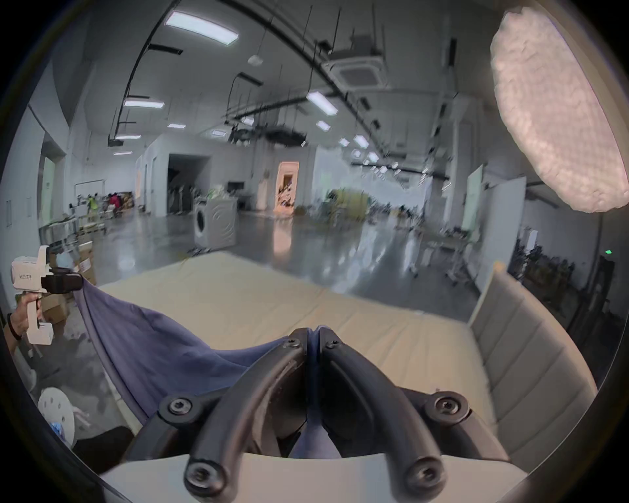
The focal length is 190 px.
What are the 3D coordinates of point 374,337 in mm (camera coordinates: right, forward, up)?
(259, 729, -375)

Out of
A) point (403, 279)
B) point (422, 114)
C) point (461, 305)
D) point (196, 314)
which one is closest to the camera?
point (196, 314)

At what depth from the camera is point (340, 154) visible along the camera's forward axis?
7376mm

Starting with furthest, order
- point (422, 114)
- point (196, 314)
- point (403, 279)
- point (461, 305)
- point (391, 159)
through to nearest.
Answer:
point (391, 159) → point (422, 114) → point (403, 279) → point (461, 305) → point (196, 314)

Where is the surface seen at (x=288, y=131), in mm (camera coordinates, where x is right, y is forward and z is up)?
(-1014, 6232, 4663)

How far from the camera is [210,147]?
6.029 metres

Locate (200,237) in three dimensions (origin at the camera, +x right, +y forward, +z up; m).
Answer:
(-1.908, 2.740, 0.241)

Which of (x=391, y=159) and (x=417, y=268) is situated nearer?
(x=417, y=268)

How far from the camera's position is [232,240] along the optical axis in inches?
119.85

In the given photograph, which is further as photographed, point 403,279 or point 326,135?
point 326,135

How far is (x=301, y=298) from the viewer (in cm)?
98.9

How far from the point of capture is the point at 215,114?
5.653m

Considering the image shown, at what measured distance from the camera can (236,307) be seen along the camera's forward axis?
32.32 inches

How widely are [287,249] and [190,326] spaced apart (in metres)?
2.785

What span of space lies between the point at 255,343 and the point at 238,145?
8794mm

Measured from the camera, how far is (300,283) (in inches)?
45.70

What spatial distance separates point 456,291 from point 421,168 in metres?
6.442

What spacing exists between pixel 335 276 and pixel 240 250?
167.5 cm

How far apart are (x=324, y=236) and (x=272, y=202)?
4.863m

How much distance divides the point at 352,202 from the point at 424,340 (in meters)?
6.788

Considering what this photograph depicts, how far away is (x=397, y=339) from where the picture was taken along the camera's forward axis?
717 millimetres

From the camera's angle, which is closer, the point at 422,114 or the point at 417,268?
the point at 417,268

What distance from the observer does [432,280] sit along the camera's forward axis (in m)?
2.629
